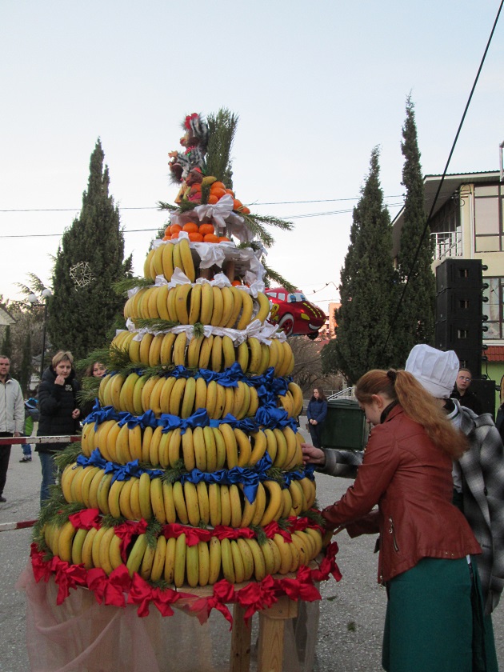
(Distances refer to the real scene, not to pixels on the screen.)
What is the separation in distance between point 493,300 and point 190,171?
1713 cm

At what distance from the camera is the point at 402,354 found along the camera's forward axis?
18.7 m

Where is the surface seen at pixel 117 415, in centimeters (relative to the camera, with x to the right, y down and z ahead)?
(-62, 37, 255)

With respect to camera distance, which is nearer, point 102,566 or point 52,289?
point 102,566

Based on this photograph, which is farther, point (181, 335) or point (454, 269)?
point (454, 269)

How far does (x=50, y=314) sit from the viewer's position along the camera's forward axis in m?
19.4

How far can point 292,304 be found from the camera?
927cm

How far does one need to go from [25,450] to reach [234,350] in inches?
348

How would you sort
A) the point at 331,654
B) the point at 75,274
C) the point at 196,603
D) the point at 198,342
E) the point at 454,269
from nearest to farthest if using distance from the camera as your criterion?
1. the point at 196,603
2. the point at 198,342
3. the point at 331,654
4. the point at 454,269
5. the point at 75,274

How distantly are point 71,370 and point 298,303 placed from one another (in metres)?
4.70

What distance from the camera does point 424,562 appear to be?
6.81 ft

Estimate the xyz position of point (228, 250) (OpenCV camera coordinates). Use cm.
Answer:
(-13, -45, 293)

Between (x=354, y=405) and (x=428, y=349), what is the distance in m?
4.24

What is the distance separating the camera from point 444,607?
204cm

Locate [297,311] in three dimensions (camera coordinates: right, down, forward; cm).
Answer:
(76, -41, 928)

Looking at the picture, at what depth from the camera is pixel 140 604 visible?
2.12m

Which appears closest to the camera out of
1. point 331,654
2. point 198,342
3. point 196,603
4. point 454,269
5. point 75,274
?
point 196,603

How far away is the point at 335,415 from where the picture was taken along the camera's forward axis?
5.79 meters

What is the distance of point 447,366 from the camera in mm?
2488

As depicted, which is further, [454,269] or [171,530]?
[454,269]

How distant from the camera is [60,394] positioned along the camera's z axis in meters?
5.50

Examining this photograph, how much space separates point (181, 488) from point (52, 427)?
11.9ft

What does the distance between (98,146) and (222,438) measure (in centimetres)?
2047
